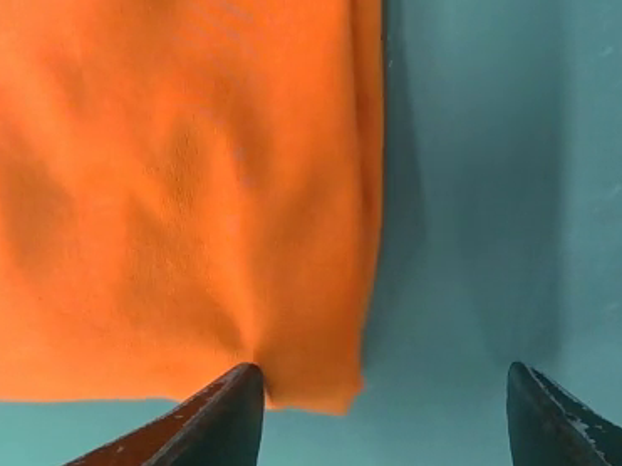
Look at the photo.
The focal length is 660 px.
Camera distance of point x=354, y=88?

Approximately 12.7 cm

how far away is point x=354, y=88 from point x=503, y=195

Approximately 3.8 cm

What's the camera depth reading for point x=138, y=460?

Approximately 9.0 cm

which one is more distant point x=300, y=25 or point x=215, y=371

Point x=215, y=371

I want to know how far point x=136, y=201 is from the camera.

Approximately 13.2 cm

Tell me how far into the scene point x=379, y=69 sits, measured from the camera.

Approximately 12.9 cm

